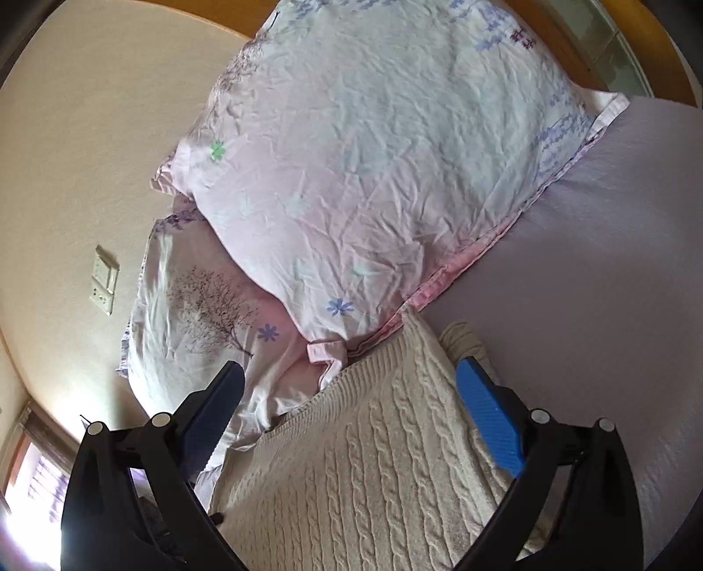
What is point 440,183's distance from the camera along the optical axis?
19.3cm

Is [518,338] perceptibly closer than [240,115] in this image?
Yes

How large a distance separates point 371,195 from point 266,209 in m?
0.09

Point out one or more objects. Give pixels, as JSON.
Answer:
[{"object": "switch plate", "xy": [104, 286]}, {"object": "bright window", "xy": [36, 492]}, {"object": "sweater", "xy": [373, 460]}]

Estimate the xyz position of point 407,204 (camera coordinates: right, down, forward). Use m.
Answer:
(0.047, -0.065, 0.204)

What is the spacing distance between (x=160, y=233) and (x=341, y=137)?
32.1 cm

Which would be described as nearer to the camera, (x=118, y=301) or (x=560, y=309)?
(x=560, y=309)

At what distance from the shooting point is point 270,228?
220mm

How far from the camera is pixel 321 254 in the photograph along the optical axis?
0.23 meters

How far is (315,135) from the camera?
0.18 m

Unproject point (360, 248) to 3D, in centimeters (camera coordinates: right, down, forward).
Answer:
(1.0, -3.2, 22.5)

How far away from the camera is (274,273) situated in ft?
0.80

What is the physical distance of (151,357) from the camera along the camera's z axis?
35.5cm

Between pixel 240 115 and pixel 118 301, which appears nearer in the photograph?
pixel 240 115

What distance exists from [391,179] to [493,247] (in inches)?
3.78

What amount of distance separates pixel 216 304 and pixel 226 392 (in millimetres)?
279

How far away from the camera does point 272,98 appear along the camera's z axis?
0.548 feet

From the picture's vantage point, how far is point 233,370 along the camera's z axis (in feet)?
0.32
